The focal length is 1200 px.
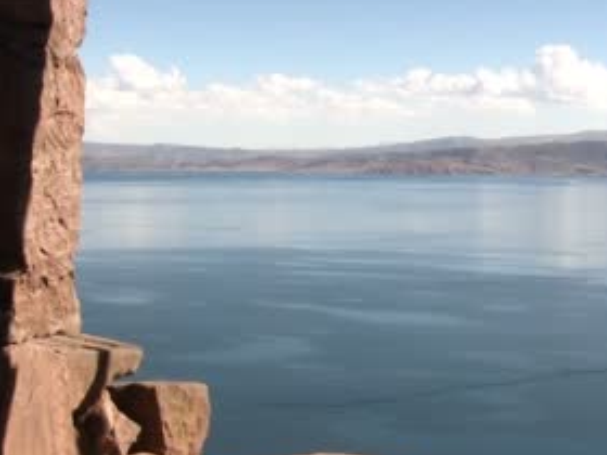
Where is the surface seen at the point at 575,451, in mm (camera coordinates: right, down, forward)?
(2515, 2075, 10933)

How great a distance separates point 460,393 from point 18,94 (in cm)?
859

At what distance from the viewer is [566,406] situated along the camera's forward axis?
12.6 m

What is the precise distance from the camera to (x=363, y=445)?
11.3 m

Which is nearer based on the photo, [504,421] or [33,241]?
[33,241]

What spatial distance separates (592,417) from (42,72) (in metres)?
8.21

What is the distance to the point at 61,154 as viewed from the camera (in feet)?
19.1

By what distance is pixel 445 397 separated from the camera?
12.9 m

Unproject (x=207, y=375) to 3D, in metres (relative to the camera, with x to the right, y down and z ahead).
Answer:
(-1.07, 1.65, 13.34)

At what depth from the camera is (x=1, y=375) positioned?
17.2ft

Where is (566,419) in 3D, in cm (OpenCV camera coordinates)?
(267, 195, 1201)

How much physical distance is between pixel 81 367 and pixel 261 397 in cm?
685

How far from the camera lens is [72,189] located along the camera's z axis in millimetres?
5967

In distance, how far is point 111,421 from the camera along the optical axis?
6.36 m

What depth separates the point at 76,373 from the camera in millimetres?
5914

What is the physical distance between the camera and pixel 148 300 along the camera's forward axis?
17.8 metres

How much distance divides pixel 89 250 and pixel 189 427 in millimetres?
17808

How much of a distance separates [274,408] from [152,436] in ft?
18.1

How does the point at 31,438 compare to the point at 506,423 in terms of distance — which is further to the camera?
the point at 506,423

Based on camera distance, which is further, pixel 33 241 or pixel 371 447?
pixel 371 447

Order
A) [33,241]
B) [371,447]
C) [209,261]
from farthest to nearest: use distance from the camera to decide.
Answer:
[209,261], [371,447], [33,241]

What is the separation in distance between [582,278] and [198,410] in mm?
15602

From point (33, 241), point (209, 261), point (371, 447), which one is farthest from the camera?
point (209, 261)
